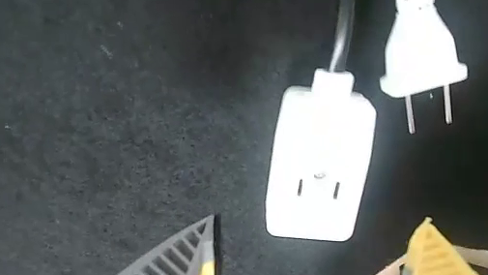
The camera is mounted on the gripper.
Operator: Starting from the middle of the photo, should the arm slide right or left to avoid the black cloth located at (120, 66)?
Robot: Right.
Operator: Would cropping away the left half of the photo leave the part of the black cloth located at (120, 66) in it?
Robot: No.
